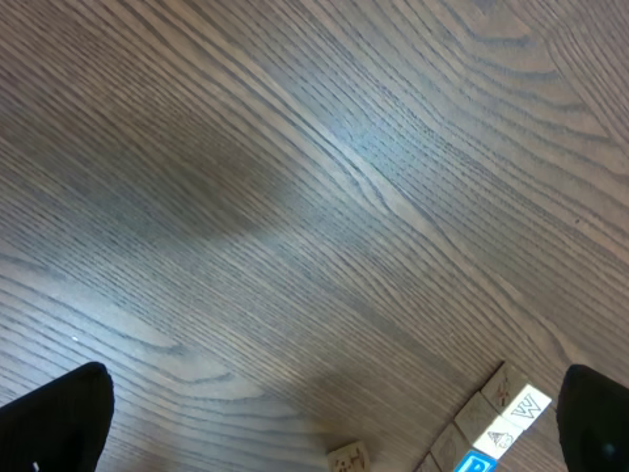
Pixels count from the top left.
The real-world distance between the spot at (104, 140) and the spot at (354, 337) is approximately 195 millimeters.
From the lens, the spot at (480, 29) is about 247 millimeters away.
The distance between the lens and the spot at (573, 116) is 273 millimeters.
